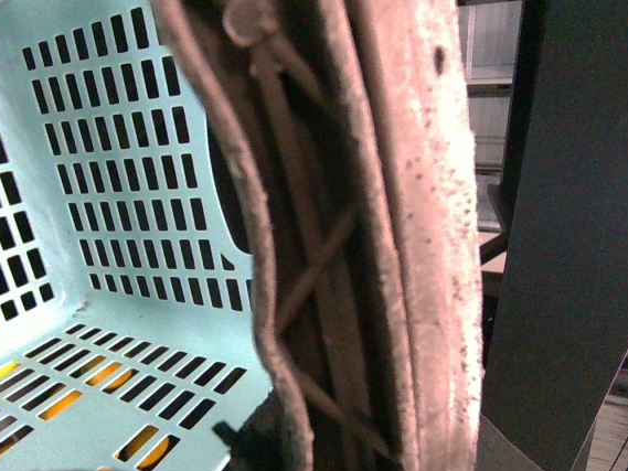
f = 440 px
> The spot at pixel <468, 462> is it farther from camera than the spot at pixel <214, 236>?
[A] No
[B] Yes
[A] No
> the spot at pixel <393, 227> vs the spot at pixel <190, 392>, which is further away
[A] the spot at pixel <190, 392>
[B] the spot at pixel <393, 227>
[A] the spot at pixel <190, 392>
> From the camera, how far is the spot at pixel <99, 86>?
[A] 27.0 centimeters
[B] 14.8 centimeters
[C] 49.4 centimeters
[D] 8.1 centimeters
[A] 27.0 centimeters
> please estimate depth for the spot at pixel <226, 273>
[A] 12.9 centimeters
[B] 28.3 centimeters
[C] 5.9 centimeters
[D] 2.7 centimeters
[B] 28.3 centimeters
